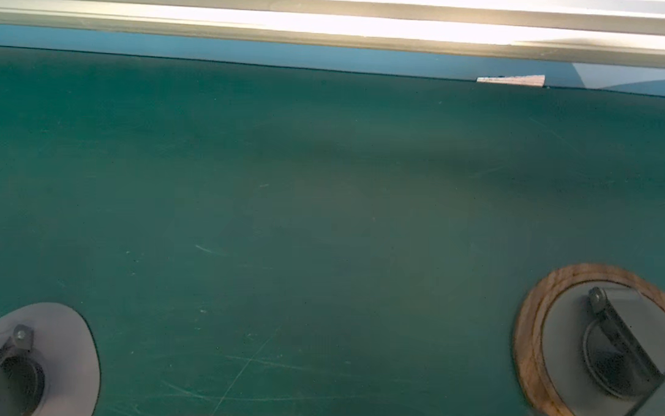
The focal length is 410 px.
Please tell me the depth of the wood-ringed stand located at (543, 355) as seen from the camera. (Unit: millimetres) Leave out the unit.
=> 198
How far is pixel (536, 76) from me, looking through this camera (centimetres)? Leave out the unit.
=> 29
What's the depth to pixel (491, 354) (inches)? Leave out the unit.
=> 8
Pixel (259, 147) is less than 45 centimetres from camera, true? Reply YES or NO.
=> YES.
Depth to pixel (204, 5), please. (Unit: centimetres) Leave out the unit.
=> 23
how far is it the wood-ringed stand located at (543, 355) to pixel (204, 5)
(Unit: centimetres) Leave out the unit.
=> 25
